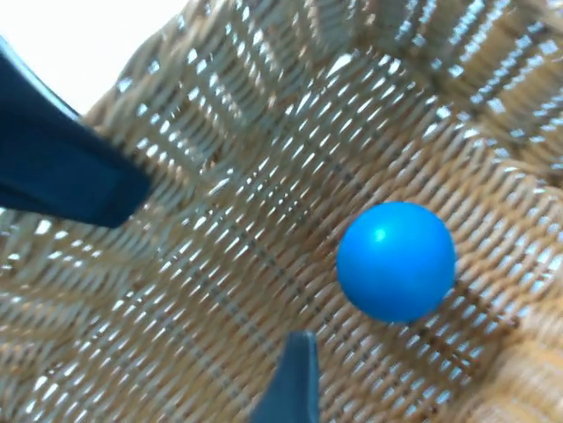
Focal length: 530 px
Operator: Along the viewing direction, how far away is the surface at (42, 115) (cm)?
Robot: 16.3cm
Operator: Estimate how far from the lens the surface at (15, 137) is. (Unit: cm)
Robot: 16.2cm
Operator: Find the depth of the surface at (120, 163). (Unit: cm)
Robot: 17.9cm
Operator: Distance to the surface at (352, 372) exceeds distance to the surface at (152, 45) by how much (cm)?
Robot: 7.0cm
Operator: How far is the surface at (314, 324) from where the picture was taken (cm)?
Robot: 24.8cm
